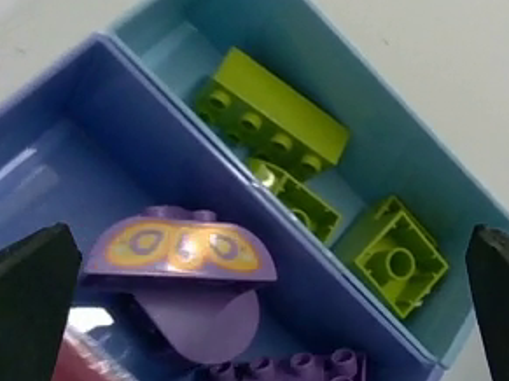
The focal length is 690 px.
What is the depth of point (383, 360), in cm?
25.7
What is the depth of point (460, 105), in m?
0.382
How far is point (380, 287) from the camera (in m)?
0.285
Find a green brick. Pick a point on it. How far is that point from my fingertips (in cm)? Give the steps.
Where the fingertips would meet: pixel (269, 243), depth ~ 14.9 cm
Green brick: pixel (385, 249), depth ~ 28.9 cm
Forward = object depth - fingertip depth = 28.9 - 14.9 = 14.0 cm
Right of the fingertips ~ 4.3 cm
Down from the fingertips ~ 2.0 cm
Distance = sqrt(forward**2 + right**2 + down**2) = sqrt(14.0**2 + 4.3**2 + 2.0**2) = 14.8 cm
